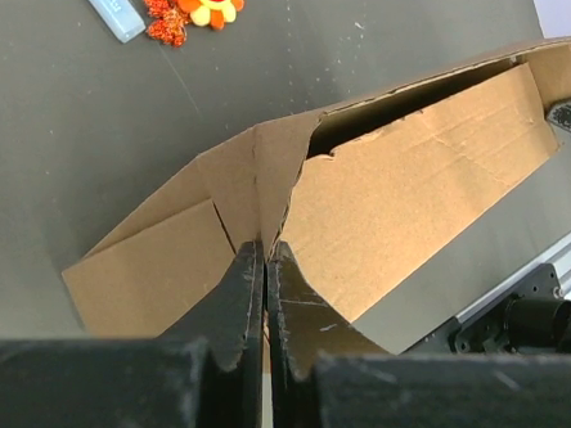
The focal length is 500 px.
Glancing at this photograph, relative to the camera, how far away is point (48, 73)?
32.7cm

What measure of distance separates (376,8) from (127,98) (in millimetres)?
280

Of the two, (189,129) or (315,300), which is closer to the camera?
(315,300)

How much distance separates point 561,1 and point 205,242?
2.306 ft

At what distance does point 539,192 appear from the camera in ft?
2.092

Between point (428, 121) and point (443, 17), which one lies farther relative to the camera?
point (443, 17)

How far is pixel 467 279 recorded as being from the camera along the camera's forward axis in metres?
0.550

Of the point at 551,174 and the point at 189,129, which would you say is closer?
the point at 189,129

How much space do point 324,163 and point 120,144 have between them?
0.220 meters

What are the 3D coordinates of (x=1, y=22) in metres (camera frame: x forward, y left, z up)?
(0.312, 0.186, 0.125)

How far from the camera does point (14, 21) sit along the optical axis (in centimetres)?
31.7

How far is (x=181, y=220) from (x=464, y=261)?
43.1 cm

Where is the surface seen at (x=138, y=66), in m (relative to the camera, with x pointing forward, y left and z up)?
(0.362, 0.109, 0.110)

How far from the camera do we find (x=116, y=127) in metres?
0.351

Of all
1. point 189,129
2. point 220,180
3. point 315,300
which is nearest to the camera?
point 315,300

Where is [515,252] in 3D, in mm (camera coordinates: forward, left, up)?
(600, -268, -44)

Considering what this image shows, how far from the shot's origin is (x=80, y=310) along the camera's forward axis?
12.70 inches

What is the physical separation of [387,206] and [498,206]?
0.438 m

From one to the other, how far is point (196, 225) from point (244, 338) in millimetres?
107

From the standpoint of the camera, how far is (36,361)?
0.033 meters

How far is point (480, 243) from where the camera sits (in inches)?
22.29

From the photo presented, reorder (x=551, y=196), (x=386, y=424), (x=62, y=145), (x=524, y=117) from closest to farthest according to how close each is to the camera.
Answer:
(x=386, y=424) < (x=524, y=117) < (x=62, y=145) < (x=551, y=196)

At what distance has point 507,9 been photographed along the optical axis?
2.054 ft
